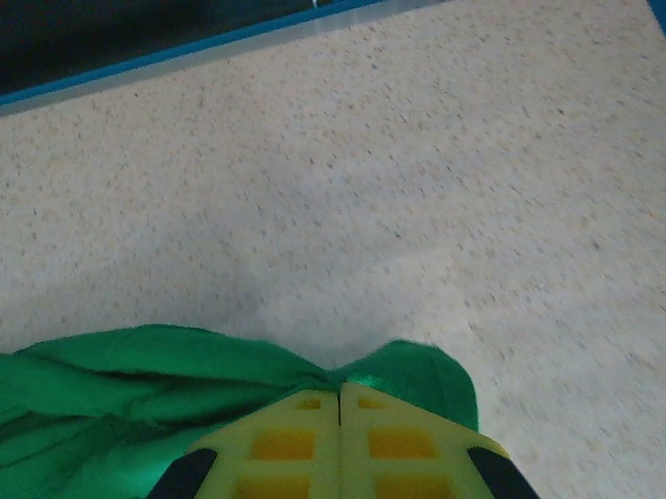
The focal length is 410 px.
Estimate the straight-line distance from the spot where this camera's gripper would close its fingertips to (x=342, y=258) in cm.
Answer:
19.9

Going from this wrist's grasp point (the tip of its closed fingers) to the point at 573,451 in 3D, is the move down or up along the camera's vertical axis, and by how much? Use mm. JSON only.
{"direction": "down", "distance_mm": 89}

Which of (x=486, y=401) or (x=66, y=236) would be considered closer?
(x=486, y=401)

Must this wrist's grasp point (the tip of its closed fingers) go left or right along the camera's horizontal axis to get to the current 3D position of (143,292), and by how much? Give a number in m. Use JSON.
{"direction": "left", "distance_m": 0.140}

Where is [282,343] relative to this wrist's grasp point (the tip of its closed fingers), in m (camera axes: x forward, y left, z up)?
(0.186, 0.037, -0.027)

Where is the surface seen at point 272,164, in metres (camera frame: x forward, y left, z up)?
(0.310, 0.047, 0.068)

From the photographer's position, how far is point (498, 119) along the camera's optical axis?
1.003ft

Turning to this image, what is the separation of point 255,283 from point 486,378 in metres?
0.169

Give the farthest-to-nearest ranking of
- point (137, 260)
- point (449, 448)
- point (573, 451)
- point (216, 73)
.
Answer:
1. point (216, 73)
2. point (137, 260)
3. point (573, 451)
4. point (449, 448)

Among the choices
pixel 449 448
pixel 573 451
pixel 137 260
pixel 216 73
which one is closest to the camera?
pixel 449 448

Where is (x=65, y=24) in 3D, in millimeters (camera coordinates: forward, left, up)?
(313, 209, 178)

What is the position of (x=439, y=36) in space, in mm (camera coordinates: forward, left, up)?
(326, -85, 175)

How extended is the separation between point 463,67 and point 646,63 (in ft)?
0.451

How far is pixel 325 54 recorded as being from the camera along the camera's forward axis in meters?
0.329

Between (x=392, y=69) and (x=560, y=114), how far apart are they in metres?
0.132

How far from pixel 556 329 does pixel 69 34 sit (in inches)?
16.84

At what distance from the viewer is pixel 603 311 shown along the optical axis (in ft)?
0.884

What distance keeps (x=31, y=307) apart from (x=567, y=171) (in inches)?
15.94

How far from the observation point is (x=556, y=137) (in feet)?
0.982

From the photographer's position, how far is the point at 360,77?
0.322m

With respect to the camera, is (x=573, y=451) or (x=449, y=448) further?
(x=573, y=451)

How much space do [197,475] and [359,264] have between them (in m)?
0.235

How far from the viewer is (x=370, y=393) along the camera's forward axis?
8.3 cm

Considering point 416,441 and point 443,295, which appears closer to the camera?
point 416,441

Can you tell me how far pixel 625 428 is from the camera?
0.253 m

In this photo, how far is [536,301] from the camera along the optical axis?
0.898ft

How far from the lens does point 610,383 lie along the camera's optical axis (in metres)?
0.259
